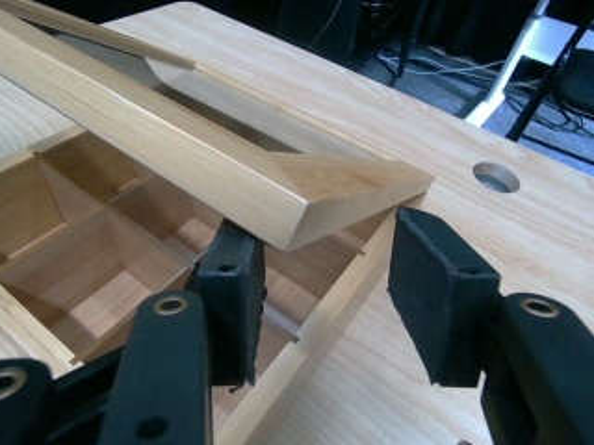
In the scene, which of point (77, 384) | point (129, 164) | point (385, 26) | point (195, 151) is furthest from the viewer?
point (385, 26)

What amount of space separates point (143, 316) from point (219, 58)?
530 millimetres

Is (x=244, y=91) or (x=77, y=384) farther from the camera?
(x=244, y=91)

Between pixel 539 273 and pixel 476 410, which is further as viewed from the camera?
pixel 539 273

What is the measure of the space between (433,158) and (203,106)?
0.255 m

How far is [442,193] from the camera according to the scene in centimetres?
39.9

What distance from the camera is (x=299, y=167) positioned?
0.365 ft

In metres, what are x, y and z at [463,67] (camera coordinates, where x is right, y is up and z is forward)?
(0.816, 0.762, 1.990)

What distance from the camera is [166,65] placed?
12.68 inches

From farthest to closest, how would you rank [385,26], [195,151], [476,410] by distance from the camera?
[385,26] → [476,410] → [195,151]

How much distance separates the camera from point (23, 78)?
4.99 inches

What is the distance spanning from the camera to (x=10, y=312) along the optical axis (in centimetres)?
18.3

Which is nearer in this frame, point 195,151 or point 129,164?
point 195,151

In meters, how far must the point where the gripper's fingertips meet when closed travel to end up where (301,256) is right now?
0.160

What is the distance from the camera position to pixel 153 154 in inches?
3.90

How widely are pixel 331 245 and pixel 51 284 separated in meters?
0.167

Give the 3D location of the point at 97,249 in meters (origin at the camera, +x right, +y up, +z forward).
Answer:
(-0.125, -0.017, 0.249)

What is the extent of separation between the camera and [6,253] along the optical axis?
0.273 metres

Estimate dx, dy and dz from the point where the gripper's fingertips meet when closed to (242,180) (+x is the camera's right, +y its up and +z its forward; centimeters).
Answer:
(-1.9, 1.8, -2.3)

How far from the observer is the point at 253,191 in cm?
8.8

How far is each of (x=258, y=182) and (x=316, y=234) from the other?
0.021 m

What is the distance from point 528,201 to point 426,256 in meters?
0.383

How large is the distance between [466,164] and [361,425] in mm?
307

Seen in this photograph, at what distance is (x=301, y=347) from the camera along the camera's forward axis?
19.1 cm

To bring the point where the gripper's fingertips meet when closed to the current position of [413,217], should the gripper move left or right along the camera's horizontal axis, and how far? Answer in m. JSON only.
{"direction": "right", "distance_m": 0.021}

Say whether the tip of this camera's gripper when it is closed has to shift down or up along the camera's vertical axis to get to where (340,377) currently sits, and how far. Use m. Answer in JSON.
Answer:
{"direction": "down", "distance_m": 0.091}

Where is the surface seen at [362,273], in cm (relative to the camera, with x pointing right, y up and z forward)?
(3.7, -2.8, 22.6)
